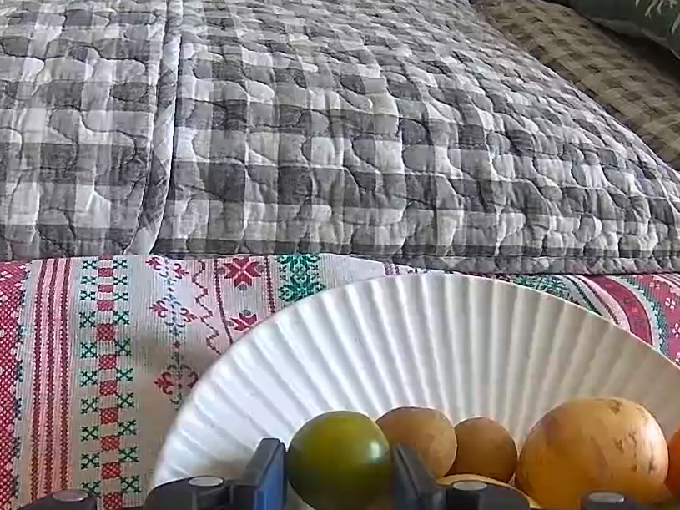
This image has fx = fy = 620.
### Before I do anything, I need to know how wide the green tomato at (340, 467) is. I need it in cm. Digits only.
2.5

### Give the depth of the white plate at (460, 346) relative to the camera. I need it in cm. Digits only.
21.7

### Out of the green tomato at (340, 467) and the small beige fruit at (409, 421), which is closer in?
green tomato

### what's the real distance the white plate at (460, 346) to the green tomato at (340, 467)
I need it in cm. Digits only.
9.0

